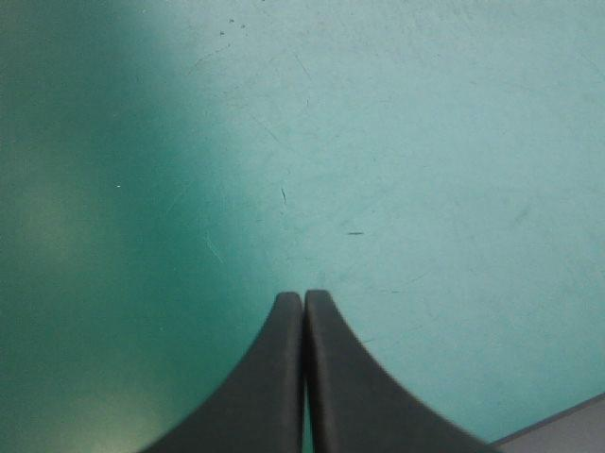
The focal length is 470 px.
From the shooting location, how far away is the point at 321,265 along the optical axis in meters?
0.281

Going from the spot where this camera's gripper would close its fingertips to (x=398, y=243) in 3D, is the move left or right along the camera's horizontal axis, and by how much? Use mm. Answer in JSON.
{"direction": "right", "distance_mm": 59}

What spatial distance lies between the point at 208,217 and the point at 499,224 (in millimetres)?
179

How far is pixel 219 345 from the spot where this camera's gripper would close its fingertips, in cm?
16.2

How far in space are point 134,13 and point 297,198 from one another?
198 millimetres

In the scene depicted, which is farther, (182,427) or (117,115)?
(117,115)

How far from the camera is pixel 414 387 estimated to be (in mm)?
256

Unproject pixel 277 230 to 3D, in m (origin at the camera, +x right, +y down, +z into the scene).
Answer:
(-0.013, 0.017, 0.290)

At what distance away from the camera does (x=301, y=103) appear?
12.73 inches

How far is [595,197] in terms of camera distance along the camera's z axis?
29.0 cm

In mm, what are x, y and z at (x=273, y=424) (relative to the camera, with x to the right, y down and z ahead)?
(-3, 30, 65)

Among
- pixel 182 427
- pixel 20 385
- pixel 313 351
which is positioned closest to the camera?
pixel 182 427

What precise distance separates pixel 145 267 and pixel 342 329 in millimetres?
216

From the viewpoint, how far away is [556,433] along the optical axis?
244 millimetres

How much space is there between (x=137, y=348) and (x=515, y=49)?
0.318m

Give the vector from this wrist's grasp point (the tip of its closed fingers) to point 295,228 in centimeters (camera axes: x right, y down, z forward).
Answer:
(-0.4, -1.6, 17.0)

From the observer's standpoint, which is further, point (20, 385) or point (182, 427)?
point (20, 385)

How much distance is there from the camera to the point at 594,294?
10.59 inches

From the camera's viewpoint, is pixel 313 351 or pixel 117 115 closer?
pixel 313 351

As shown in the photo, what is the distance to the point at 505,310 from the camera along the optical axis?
0.268 meters

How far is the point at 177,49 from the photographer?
0.344 metres

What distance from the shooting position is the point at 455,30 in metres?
0.342

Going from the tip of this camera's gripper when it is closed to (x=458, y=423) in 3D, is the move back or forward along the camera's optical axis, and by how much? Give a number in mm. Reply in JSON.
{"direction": "forward", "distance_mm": 129}

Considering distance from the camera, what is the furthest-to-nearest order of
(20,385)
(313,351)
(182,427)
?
1. (20,385)
2. (313,351)
3. (182,427)

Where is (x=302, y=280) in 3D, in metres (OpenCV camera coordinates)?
(0.002, 0.046, 0.278)

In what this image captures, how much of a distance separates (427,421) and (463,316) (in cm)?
22.0

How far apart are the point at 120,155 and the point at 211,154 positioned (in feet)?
0.199
